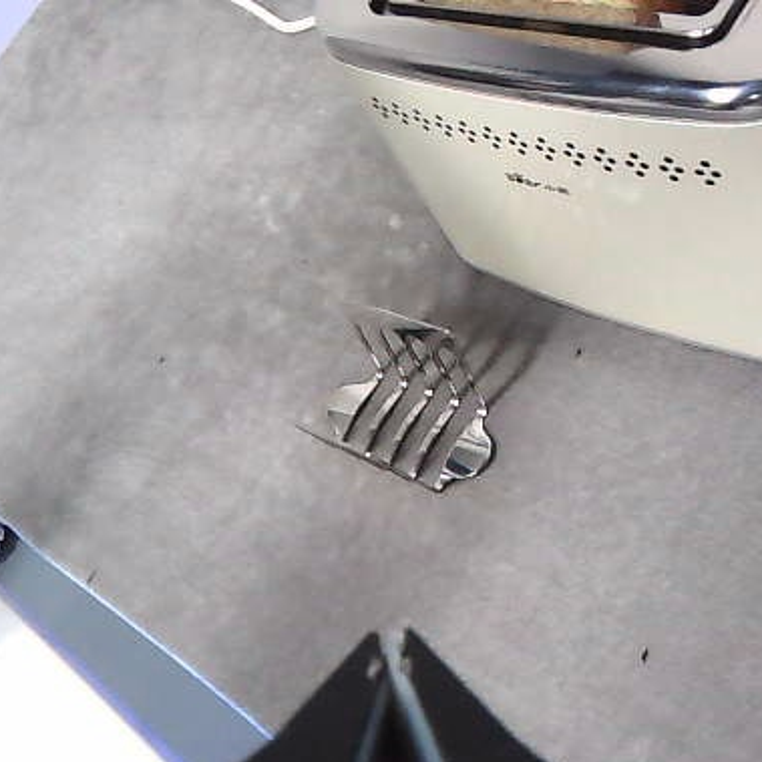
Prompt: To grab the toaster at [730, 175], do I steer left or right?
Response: right

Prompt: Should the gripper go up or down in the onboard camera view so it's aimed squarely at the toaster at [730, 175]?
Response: up

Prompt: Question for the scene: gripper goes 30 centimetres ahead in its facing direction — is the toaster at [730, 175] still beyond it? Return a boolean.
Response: false

